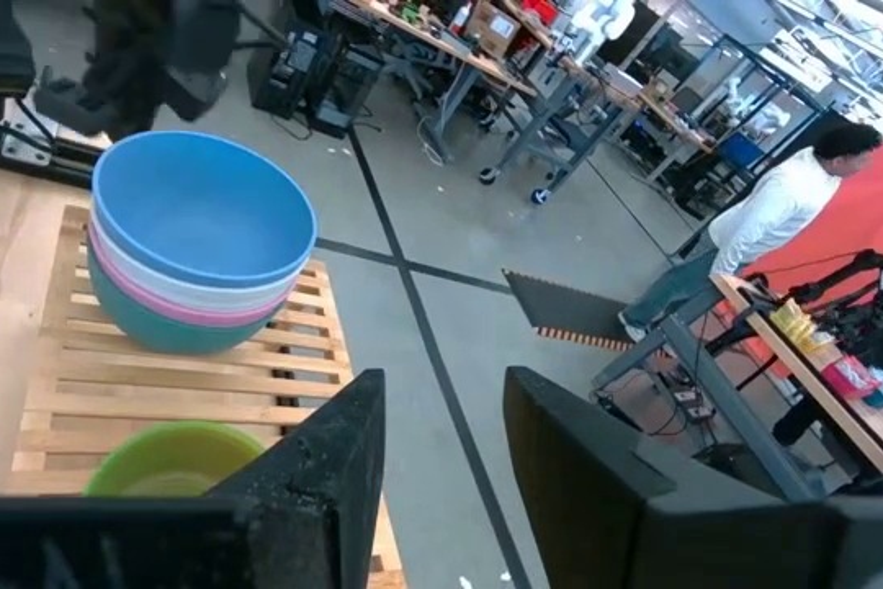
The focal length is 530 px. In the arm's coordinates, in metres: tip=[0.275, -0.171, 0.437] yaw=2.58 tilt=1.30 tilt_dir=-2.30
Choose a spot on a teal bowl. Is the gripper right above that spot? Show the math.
Teal bowl: at (169, 336)
Going straight down, the gripper lands: below the image
Gap right in the image ≈ -0.059 m
Gap up in the image ≈ 0.186 m
Image right, in the arm's axes = (cos(yaw), sin(yaw)) = (cos(2.58), sin(2.58)) = (-0.846, 0.533)
Image up, in the arm's axes = (-sin(yaw), cos(yaw)) = (-0.533, -0.846)
Move = gap right · image right + gap up · image up = -0.059 · (-0.846, 0.533) + 0.186 · (-0.533, -0.846) = (-0.049, -0.189) m
Target = tip + move = (0.275, -0.171) + (-0.049, -0.189) = (0.226, -0.360) m
Length of the move = √((-0.049)² + (-0.189)²) = 0.195 m
Lined up (within 0.02 m)? 0.195 ≥ 0.02, so no
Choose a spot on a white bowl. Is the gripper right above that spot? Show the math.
White bowl: at (216, 300)
Going straight down, the gripper lands: below the image
Gap right in the image ≈ -0.041 m
Gap up in the image ≈ 0.186 m
Image right, in the arm's axes = (cos(yaw), sin(yaw)) = (cos(2.58), sin(2.58)) = (-0.846, 0.533)
Image up, in the arm's axes = (-sin(yaw), cos(yaw)) = (-0.533, -0.846)
Move = gap right · image right + gap up · image up = -0.041 · (-0.846, 0.533) + 0.186 · (-0.533, -0.846) = (-0.064, -0.179) m
Target = tip + move = (0.275, -0.171) + (-0.064, -0.179) = (0.211, -0.350) m
Length of the move = √((-0.064)² + (-0.179)²) = 0.190 m
Lined up (within 0.02 m)? 0.190 ≥ 0.02, so no
